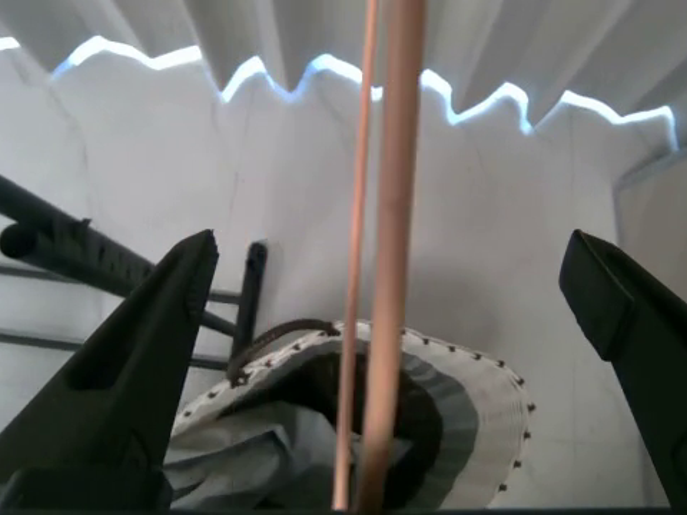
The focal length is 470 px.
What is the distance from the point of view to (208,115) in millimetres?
1149

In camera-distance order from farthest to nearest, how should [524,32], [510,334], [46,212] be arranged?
[510,334]
[524,32]
[46,212]

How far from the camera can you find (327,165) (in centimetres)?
112.6

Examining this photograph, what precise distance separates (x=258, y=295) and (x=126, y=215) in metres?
0.369

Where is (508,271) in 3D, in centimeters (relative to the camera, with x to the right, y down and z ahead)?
(38.5, 3.2, 107.2)

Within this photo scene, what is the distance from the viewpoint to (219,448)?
0.614 metres

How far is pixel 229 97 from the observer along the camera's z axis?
3.806 ft

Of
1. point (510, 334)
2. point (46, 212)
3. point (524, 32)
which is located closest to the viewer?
point (46, 212)

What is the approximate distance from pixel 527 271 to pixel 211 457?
794mm

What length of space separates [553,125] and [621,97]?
167mm

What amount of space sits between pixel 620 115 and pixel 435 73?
0.490 metres

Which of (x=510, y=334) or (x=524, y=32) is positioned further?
(x=510, y=334)

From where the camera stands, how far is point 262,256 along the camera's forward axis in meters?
1.047

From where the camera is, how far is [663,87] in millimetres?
1053

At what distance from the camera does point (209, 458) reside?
23.82 inches

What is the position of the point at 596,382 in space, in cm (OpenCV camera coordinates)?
(56.3, 27.9, 101.2)

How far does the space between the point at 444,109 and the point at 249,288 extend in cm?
65.1

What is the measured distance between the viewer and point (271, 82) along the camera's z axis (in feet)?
3.840

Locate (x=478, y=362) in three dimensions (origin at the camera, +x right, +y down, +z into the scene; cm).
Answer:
(17.4, 13.5, 59.1)

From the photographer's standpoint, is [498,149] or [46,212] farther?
[498,149]

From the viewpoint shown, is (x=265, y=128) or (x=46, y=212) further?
(x=265, y=128)

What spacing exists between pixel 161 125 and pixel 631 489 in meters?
1.351

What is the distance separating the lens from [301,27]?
97.6cm
